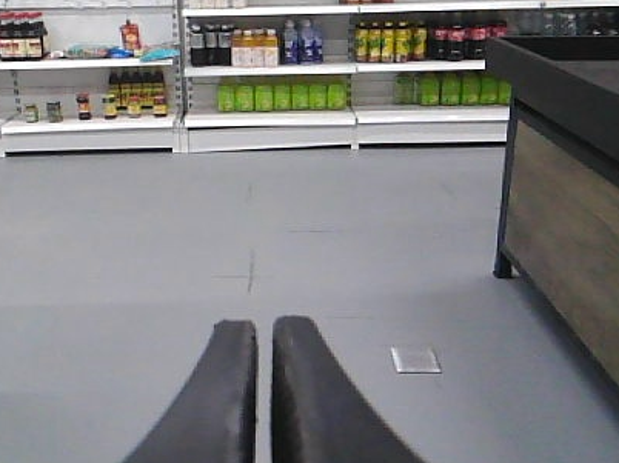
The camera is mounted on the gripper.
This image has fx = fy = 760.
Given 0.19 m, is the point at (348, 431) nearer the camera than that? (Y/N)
Y
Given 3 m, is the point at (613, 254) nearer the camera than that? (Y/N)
Y
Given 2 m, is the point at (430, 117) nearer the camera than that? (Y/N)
N
